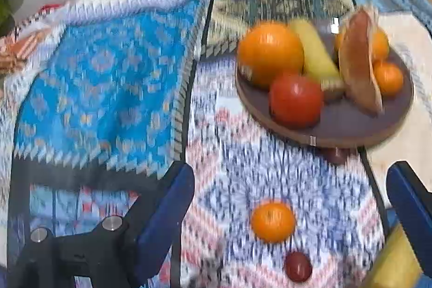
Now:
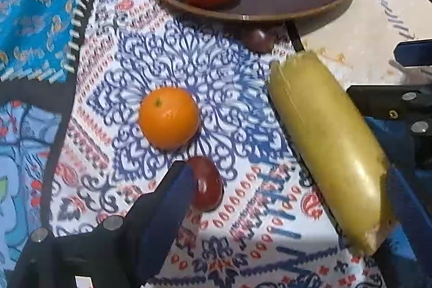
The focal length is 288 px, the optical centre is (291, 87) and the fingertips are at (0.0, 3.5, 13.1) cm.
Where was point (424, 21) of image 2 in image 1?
out of view
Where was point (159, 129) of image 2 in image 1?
[267, 231]
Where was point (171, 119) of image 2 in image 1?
[277, 225]
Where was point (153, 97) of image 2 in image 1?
[264, 209]
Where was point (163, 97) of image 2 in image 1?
[272, 210]
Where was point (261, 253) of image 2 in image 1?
out of view
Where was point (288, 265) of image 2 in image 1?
out of view
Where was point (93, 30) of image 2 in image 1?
[195, 136]
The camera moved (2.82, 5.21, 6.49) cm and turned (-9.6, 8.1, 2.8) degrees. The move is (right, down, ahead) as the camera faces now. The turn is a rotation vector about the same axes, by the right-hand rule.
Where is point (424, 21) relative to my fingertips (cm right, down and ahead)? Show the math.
Match in image 1: out of view, so can't triangulate
Estimated depth ~ 25.6 cm
Right of the camera ~ 13.1 cm
Down from the camera ~ -6.6 cm
Offset = (right, down, depth) - fingertips = (13.1, -6.6, 25.6) - (0.0, 3.5, 13.1) = (13.1, -10.1, 12.5) cm
Is that point where the fingertips would close? no
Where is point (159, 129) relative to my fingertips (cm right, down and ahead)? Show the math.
Match in image 1: (267, 231)
Lens distortion: too large to triangulate
Estimated depth ~ 13.4 cm
Right of the camera ~ -6.7 cm
Down from the camera ~ 2.1 cm
Offset = (right, down, depth) - fingertips = (-6.7, 2.1, 13.4) - (0.0, 3.5, 13.1) = (-6.7, -1.4, 0.3) cm
Is that point where the fingertips would close? no
